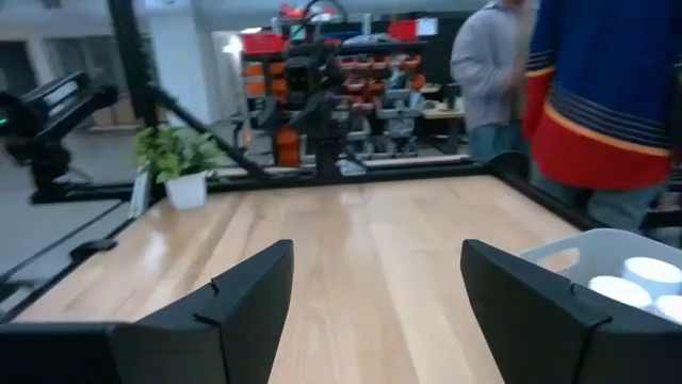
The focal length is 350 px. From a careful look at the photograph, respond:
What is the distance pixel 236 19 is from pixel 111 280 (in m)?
5.110

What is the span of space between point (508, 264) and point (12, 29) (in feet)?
20.059

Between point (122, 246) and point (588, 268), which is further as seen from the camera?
point (122, 246)

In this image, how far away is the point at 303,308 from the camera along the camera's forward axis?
0.369m

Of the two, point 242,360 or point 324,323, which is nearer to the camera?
point 242,360

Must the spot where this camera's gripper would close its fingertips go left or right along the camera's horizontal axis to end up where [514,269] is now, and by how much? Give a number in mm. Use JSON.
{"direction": "right", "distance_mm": 30}

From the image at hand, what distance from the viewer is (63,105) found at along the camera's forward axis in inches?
28.02

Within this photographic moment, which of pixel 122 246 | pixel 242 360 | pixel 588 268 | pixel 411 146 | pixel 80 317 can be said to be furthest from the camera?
pixel 411 146

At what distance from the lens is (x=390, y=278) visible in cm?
41.1

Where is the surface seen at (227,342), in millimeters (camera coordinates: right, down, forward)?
(-20, 26, 61)

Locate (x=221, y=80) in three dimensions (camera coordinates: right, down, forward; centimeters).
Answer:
(-173.9, -162.8, 492.2)

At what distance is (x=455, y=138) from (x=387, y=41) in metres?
0.917

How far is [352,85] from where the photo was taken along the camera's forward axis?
7.706ft

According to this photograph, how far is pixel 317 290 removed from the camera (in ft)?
1.307

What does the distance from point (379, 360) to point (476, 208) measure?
14.86 inches

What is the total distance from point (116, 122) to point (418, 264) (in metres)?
5.687

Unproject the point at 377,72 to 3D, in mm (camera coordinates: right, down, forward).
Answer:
(238, -813, 2292)

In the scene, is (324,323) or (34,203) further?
(34,203)

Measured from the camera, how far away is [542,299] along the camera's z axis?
0.220 ft

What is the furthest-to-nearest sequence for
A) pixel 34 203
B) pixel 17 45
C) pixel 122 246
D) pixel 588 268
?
pixel 17 45
pixel 34 203
pixel 122 246
pixel 588 268

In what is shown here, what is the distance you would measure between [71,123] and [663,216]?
2.657 meters

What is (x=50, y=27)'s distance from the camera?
4.273 m

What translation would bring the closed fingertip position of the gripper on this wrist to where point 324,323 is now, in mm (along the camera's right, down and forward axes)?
(-28, 111, 235)

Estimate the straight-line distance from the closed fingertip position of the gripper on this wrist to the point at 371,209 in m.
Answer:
0.510

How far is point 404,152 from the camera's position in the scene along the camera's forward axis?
2.423 meters

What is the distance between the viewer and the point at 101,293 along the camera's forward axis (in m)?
0.413

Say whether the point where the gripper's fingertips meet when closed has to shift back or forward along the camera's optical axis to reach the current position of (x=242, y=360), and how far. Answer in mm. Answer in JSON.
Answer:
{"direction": "back", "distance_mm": 41}
